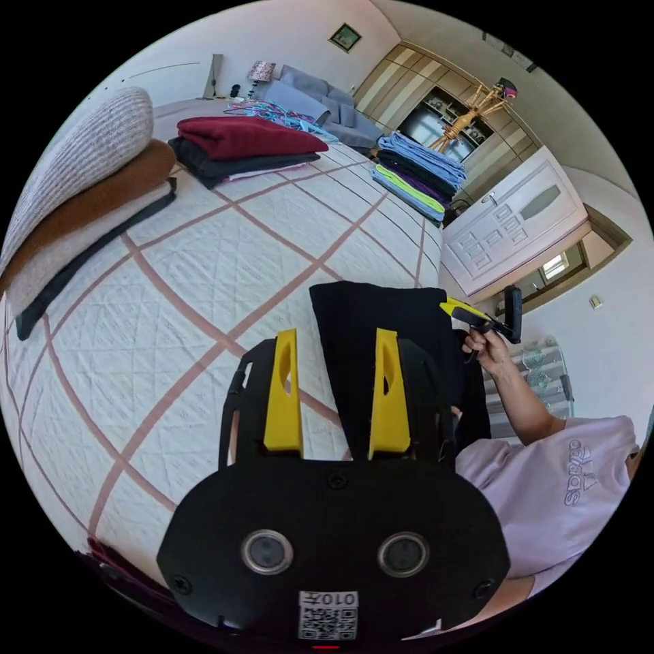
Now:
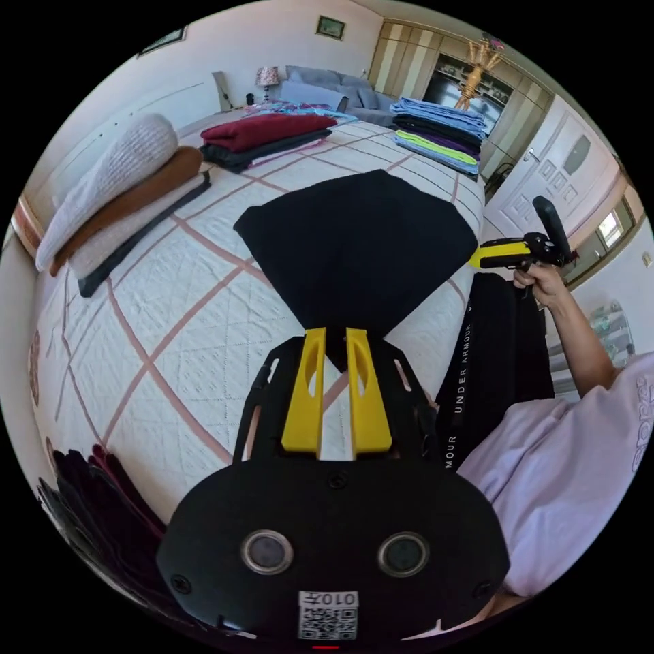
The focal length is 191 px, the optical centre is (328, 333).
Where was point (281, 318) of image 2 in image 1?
hidden
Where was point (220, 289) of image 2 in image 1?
[198, 372]
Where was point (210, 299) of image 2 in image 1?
[186, 386]
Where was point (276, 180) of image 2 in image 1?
[254, 210]
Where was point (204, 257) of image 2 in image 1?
[169, 318]
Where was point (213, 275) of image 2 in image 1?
[185, 350]
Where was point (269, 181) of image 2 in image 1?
[247, 209]
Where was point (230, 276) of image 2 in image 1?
[208, 354]
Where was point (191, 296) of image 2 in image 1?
[160, 378]
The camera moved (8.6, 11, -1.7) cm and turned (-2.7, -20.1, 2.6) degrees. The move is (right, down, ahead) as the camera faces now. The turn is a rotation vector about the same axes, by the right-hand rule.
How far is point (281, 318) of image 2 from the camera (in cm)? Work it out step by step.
Same point in image 1: hidden, so can't triangulate
Depth ≈ 24.9 cm
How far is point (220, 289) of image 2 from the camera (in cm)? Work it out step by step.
Same point in image 1: (198, 372)
Lens distortion: too large to triangulate
Depth ≈ 25.8 cm
